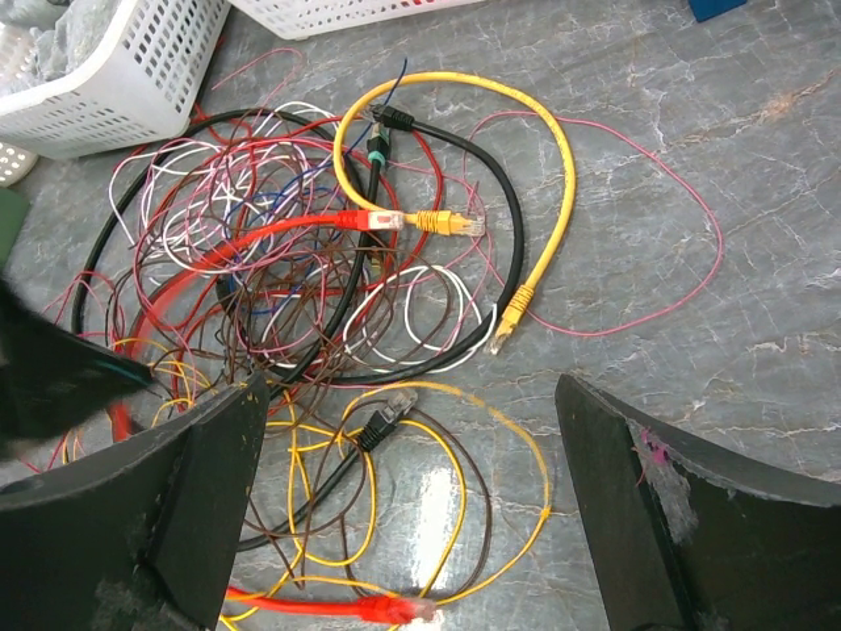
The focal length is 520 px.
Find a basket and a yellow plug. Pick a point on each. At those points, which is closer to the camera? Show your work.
Basket: at (129, 95), depth ~ 40.9 cm
Yellow plug: at (442, 222), depth ~ 32.0 cm
Depths: 32.0 < 40.9
Answer: yellow plug
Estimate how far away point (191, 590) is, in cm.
9.9
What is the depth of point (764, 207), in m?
0.27
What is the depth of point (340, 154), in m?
0.35
